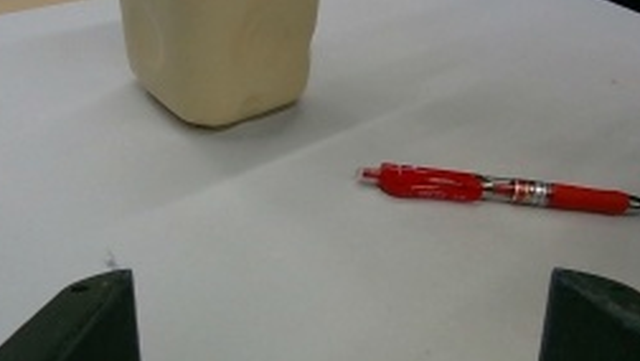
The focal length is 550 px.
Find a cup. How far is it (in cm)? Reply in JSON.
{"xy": [219, 34], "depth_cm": 25.1}
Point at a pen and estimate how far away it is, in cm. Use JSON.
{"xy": [501, 186], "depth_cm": 27.1}
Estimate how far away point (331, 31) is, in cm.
40.4
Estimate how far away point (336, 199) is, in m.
0.265
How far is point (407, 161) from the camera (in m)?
0.295
